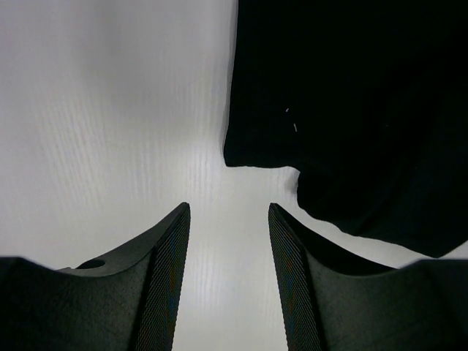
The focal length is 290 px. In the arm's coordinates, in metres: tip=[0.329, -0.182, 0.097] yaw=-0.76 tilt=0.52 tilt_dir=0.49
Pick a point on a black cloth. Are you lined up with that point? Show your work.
Black cloth: at (349, 89)
Going straight down, the gripper lands at: (211, 162)
Error right in the image ~ 0.094 m
Error up in the image ~ 0.055 m
Image right, in the arm's axes = (cos(yaw), sin(yaw)) = (cos(-0.76), sin(-0.76)) = (0.725, -0.689)
Image up, in the arm's axes = (-sin(yaw), cos(yaw)) = (0.689, 0.725)
Move = error right * image right + error up * image up = 0.094 * (0.725, -0.689) + 0.055 * (0.689, 0.725) = (0.106, -0.025) m
Target = tip + move = (0.329, -0.182) + (0.106, -0.025) = (0.435, -0.207) m
Distance to move = sqrt(0.106**2 + (-0.025)**2) = 0.109 m
Lined up (within 0.02 m)? 0.109 >= 0.02, so no
